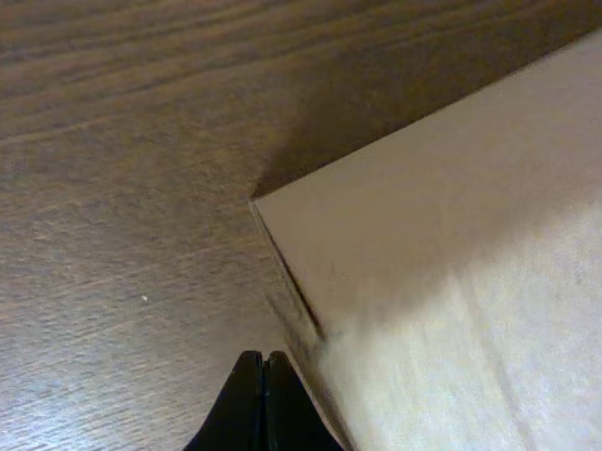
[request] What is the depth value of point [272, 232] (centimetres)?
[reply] Roughly 14.7 centimetres.
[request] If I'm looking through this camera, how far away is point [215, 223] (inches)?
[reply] About 5.8 inches from the camera.
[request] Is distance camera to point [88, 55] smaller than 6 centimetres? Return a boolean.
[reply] false
